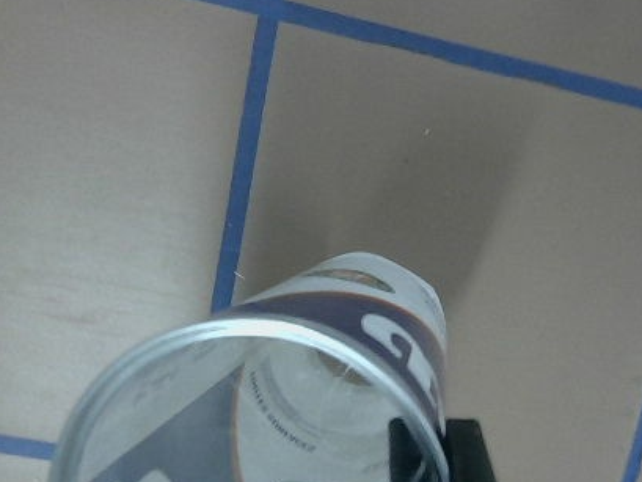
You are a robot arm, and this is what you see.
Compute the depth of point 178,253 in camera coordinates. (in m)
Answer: 0.370 meters.
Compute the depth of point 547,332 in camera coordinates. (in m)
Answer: 0.380 meters.
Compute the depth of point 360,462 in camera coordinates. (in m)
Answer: 0.235 meters.
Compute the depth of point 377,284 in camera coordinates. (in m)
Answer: 0.230 meters.
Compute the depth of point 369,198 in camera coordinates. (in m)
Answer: 0.368 meters.
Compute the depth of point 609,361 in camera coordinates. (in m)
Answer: 0.383 meters.
